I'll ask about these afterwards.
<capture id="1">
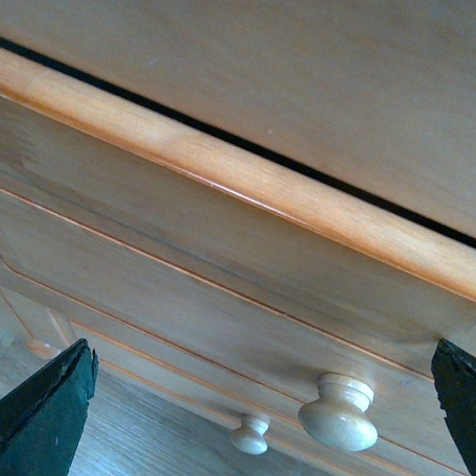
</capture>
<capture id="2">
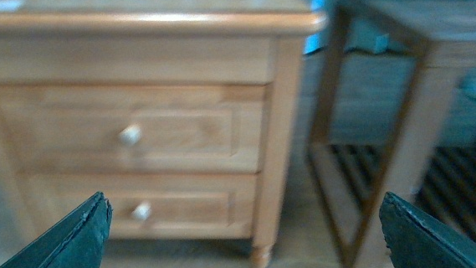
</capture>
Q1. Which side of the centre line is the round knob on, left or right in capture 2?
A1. left

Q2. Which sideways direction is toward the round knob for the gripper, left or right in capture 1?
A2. right

